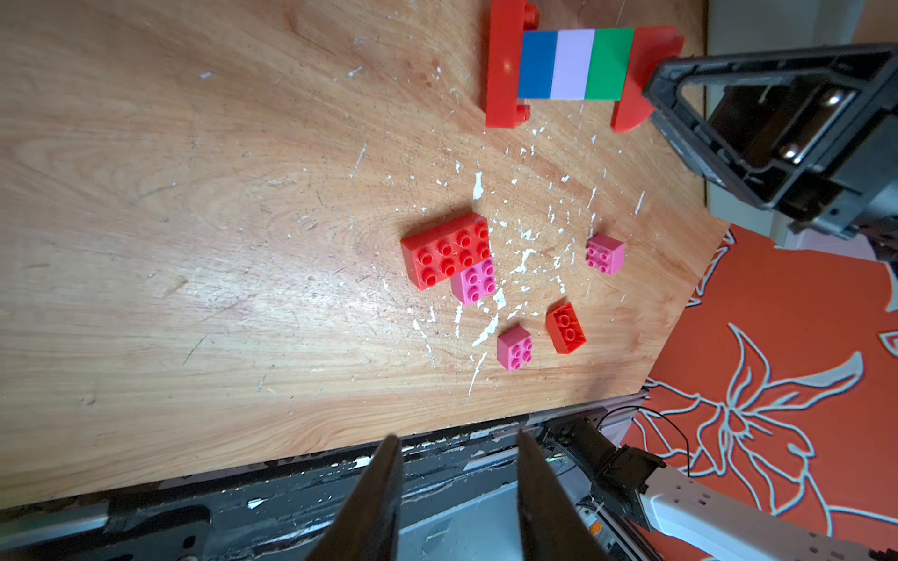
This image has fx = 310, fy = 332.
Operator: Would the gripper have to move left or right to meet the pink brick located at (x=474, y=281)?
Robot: right
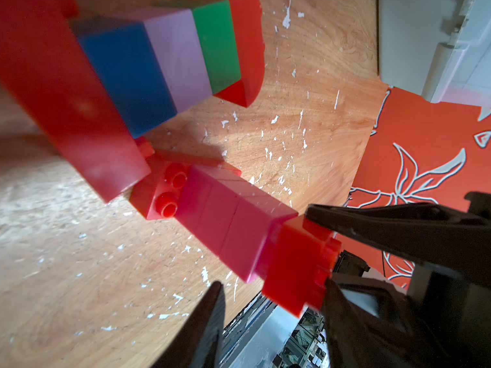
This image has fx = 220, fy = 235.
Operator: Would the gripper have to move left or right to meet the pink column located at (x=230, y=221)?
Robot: left
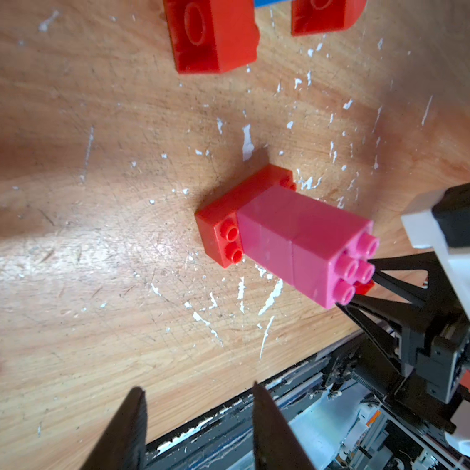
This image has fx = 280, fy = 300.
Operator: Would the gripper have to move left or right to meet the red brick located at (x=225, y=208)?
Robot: right
